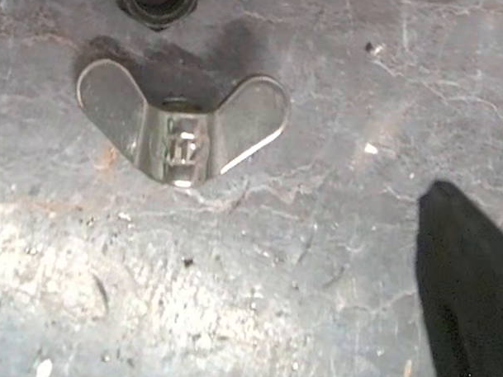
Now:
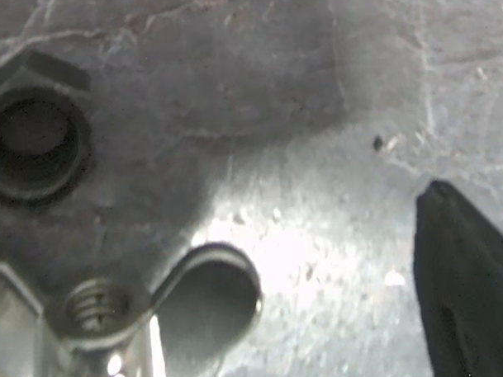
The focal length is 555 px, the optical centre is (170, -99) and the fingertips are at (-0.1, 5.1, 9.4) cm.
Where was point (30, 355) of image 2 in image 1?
[137, 127]
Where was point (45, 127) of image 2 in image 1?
out of view
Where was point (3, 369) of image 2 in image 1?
[117, 138]
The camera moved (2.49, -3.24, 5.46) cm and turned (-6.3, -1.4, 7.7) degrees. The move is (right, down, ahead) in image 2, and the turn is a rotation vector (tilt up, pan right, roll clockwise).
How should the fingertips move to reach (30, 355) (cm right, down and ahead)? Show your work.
Match in image 1: (137, 127)
Lens distortion: small
With the camera's turn undone = (137, 127) rotated by (6.3, 1.4, -7.7) degrees = (177, 60)
Shift in y = 60 - 355 = -295 px
Pixels from centre = 60 - (-99) = 159 px
Depth = (focal length * move down - pixels from centre * move ahead) / shift = (555 * (-3.24) - 159 * 5.46) / (-295) = (-1798.2 - 868.14) / (-295) = -2666.34 / (-295) = 9.0 cm
Right of the camera ≈ -2.3 cm
Down from the camera ≈ 7.0 cm
Offset = (right, down, depth) - fingertips = (-2.3, 7.0, 9.0) - (-0.1, 5.1, 9.4) = (-2.2, 1.9, -0.4) cm
Between the fingers? maybe
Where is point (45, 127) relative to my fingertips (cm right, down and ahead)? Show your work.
Match in image 1: out of view, so can't triangulate
Depth by eye ≈ 9.4 cm
Right of the camera ≈ -2.1 cm
Down from the camera ≈ 3.6 cm
Offset = (right, down, depth) - fingertips = (-2.1, 3.6, 9.4) - (-0.1, 5.1, 9.4) = (-2.0, -1.5, 0.0) cm
Between the fingers? maybe
